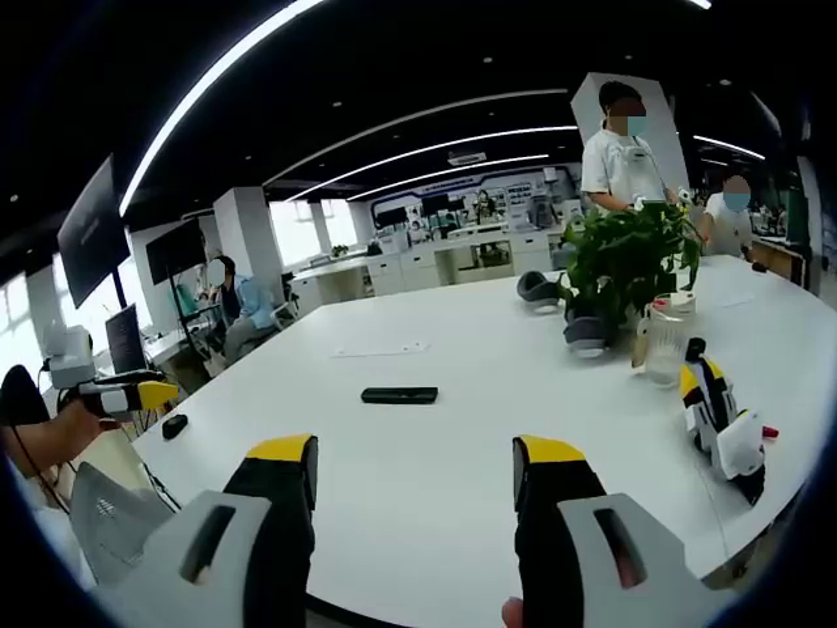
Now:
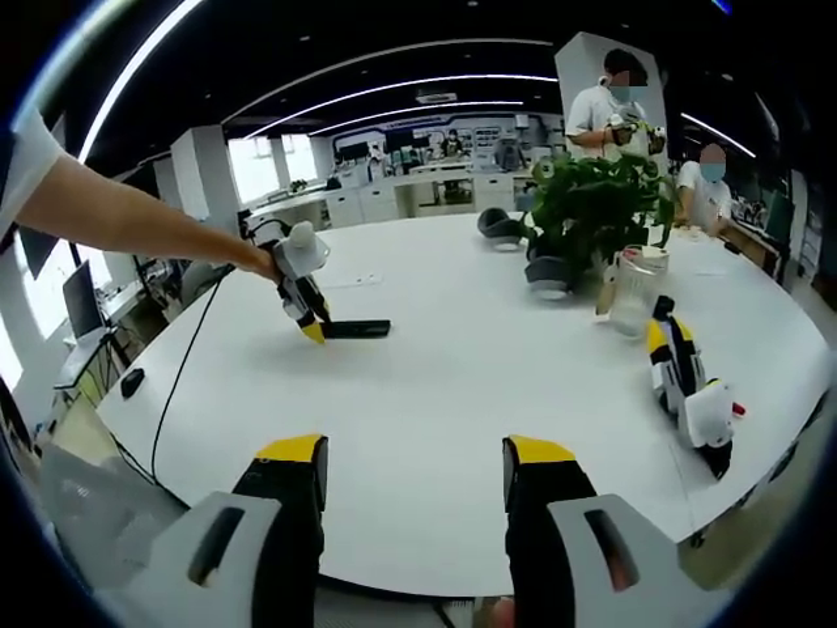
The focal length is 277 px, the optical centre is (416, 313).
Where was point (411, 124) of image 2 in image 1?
[445, 187]
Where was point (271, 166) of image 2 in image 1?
[312, 230]
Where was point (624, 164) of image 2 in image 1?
[647, 212]
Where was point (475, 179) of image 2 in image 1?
[511, 240]
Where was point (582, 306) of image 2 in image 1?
[619, 361]
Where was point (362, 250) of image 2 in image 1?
[408, 318]
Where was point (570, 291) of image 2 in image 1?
[607, 347]
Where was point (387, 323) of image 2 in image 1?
[434, 390]
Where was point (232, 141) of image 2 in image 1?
[273, 204]
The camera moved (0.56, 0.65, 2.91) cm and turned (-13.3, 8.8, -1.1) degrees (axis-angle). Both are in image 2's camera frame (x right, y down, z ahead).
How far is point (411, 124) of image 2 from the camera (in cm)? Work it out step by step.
Match in image 1: (445, 187)
Lens distortion: too large to triangulate
Estimated depth: about 495.1 cm
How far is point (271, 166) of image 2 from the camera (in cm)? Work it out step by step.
Match in image 1: (312, 230)
Lens distortion: too large to triangulate
Estimated depth: about 479.2 cm
